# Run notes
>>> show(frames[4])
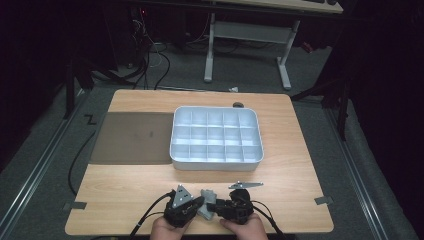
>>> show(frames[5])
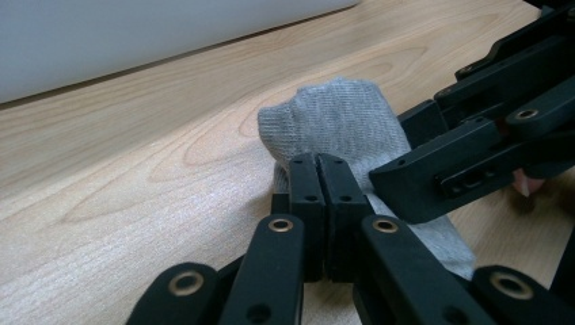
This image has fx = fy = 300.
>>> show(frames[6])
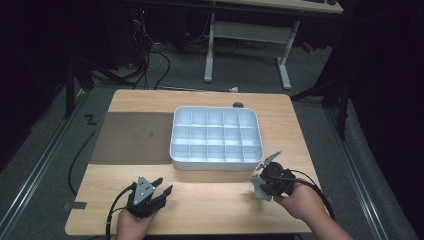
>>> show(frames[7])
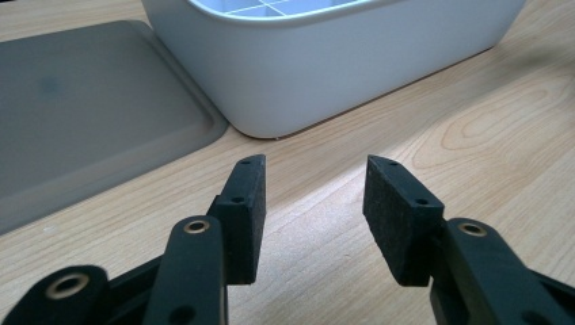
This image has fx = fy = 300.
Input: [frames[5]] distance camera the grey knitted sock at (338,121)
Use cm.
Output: approximately 9.5 centimetres
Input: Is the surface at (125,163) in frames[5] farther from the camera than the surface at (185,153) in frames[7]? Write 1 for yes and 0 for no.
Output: 0
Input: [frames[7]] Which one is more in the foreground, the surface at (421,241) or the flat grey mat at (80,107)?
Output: the surface at (421,241)
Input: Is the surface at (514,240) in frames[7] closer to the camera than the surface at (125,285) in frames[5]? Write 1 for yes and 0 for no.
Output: 0
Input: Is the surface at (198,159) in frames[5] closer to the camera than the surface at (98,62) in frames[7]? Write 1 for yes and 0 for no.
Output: 1
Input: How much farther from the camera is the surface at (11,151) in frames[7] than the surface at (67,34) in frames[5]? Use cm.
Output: 6.6 centimetres
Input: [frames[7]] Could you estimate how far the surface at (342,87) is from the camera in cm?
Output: approximately 18.8 centimetres
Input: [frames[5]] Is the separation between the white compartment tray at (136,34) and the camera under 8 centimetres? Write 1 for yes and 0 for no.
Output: 0
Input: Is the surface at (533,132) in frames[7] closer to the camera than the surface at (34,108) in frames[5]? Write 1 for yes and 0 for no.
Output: 0
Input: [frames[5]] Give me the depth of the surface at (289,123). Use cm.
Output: approximately 9.1 centimetres
